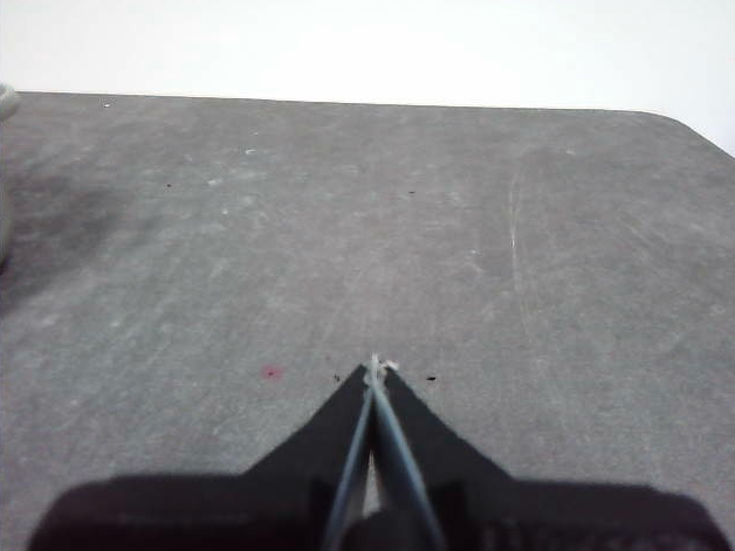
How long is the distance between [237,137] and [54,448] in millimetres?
414

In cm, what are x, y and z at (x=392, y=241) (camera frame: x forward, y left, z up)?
(41.3, -2.0, 2.7)

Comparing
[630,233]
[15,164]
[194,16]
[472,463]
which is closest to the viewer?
[472,463]

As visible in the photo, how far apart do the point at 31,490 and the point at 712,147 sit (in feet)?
2.339

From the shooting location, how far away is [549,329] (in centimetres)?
32.9

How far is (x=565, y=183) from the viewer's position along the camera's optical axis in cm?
51.4

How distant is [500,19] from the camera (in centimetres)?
66.6

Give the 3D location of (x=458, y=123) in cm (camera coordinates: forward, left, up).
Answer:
(65.8, -11.4, 19.1)

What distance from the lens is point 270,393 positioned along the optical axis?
27.9cm

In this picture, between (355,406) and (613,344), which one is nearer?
(355,406)

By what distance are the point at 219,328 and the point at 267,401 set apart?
6.9 centimetres

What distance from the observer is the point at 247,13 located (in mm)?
667

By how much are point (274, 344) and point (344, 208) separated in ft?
0.589

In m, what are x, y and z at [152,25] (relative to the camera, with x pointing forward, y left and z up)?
(0.671, 0.269, 0.315)

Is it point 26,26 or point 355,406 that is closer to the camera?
point 355,406

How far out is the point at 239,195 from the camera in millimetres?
469

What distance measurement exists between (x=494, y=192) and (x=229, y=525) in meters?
0.472

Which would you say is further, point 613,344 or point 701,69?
point 701,69

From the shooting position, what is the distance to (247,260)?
38.4 cm

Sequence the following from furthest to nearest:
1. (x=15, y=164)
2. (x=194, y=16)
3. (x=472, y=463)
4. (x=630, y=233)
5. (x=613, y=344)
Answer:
1. (x=194, y=16)
2. (x=15, y=164)
3. (x=630, y=233)
4. (x=613, y=344)
5. (x=472, y=463)

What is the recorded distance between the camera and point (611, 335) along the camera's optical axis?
1.068ft

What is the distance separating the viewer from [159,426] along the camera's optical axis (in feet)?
0.853

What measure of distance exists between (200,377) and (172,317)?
58mm
